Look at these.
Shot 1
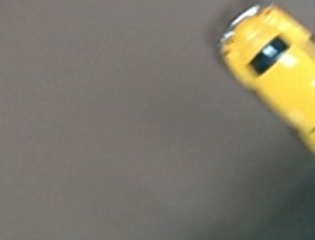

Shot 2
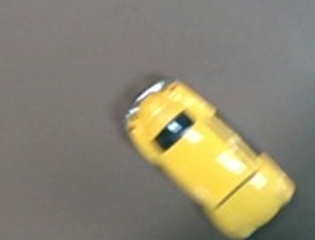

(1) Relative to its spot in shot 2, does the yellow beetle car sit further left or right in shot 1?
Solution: Right.
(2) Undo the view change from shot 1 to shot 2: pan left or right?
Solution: Left.
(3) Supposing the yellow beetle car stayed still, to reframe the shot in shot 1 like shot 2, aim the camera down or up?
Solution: Up.
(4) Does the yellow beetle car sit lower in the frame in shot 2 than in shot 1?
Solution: Yes.
